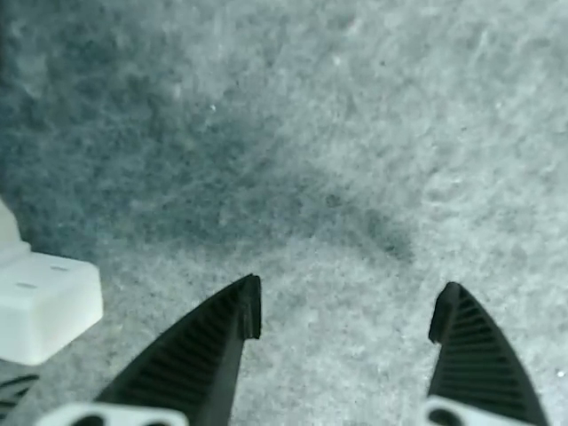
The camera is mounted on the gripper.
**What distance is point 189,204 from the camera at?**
0.131 m

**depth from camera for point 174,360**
0.088 m

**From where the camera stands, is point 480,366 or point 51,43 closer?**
Point 480,366

